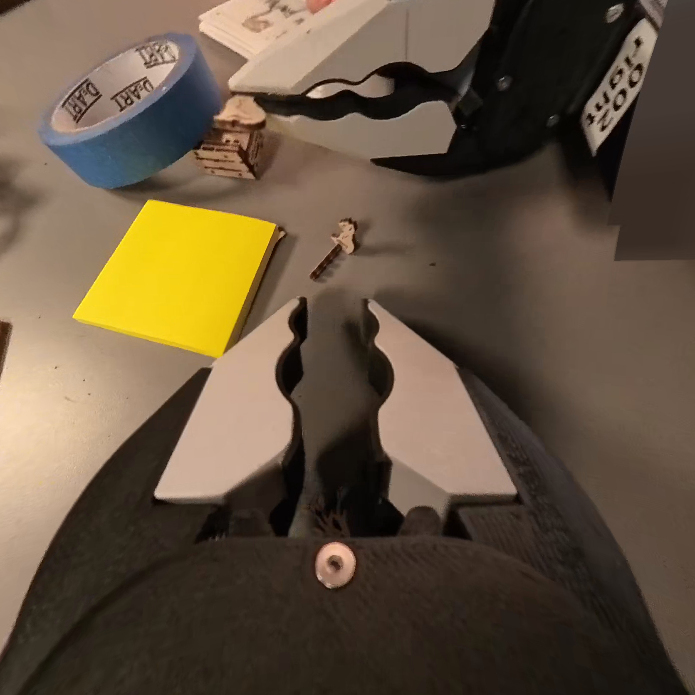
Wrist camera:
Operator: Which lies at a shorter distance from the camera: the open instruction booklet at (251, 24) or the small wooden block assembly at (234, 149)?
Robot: the small wooden block assembly
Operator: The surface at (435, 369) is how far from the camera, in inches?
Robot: 3.8 in
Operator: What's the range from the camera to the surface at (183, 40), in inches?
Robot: 6.9 in
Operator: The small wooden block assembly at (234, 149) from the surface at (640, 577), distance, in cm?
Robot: 26.2 cm
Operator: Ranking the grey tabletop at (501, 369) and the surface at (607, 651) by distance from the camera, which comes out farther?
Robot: the grey tabletop at (501, 369)
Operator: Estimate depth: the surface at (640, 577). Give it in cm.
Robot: 13.6 cm
